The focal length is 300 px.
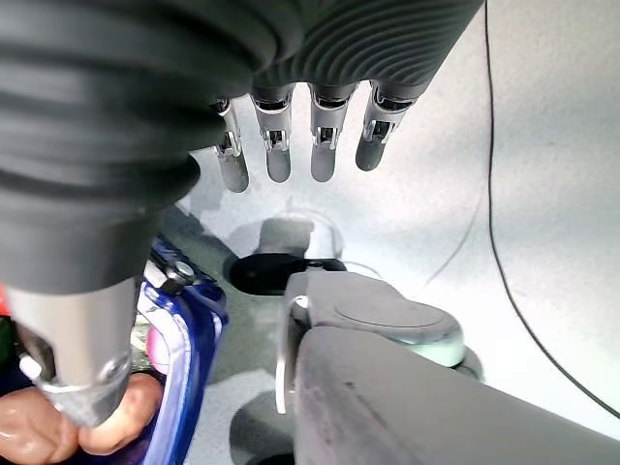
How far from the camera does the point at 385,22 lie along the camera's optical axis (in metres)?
0.069

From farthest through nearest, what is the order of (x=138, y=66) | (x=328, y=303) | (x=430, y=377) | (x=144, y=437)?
(x=144, y=437) > (x=328, y=303) > (x=430, y=377) > (x=138, y=66)

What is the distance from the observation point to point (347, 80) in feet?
0.302

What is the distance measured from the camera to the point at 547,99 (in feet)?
1.774

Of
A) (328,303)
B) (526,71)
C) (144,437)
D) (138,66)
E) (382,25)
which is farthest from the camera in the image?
(526,71)

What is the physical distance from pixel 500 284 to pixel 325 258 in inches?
12.66

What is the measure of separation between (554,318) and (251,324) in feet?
1.833

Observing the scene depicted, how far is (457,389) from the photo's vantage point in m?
0.097

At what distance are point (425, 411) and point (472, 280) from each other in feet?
1.805

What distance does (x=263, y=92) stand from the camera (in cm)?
12.1

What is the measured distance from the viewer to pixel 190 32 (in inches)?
1.70

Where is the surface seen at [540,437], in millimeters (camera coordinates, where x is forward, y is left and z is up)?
(73, -59, -46)

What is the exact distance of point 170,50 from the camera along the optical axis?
1.65 inches

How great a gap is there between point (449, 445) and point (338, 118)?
13.8 cm

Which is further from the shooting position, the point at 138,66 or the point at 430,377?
the point at 430,377

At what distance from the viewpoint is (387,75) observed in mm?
93

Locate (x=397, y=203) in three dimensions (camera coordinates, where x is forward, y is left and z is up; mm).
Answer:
(553, -188, 79)

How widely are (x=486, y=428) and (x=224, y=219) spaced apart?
20.34 inches

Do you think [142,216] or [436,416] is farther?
[436,416]

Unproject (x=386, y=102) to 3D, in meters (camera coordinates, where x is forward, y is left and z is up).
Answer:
(0.126, -0.038, 0.060)

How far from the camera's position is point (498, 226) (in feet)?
1.801

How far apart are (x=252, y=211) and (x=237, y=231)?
44 mm

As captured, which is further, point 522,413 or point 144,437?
point 144,437
